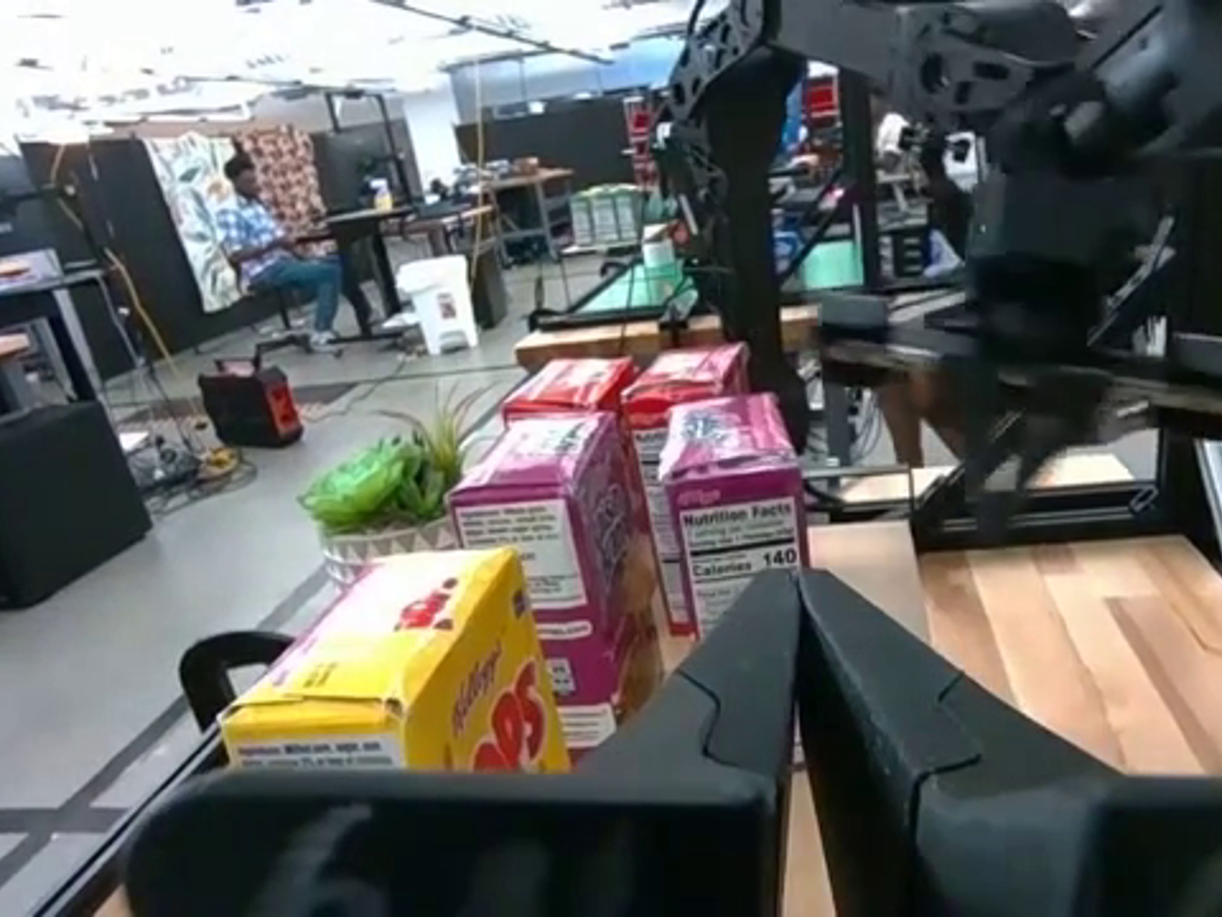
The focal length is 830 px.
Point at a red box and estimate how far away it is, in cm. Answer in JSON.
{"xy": [701, 373], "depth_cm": 36.7}
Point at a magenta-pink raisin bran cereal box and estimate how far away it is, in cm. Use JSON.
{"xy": [535, 500], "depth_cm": 26.4}
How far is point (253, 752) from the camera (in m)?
0.165
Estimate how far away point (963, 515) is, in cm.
74.4
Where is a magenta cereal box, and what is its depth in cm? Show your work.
Pixel: (729, 467)
Edges: (675, 523), (799, 497)
Size in the image = √((799 - 675)² + (523 - 497)²) = 127 px
Actual size ≈ 4.0 cm
Depth = focal length · actual size / size in the image = 830 · 4.0 / 127 = 26.1 cm
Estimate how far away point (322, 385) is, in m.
5.204
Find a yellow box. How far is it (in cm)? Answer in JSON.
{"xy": [406, 686], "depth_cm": 16.8}
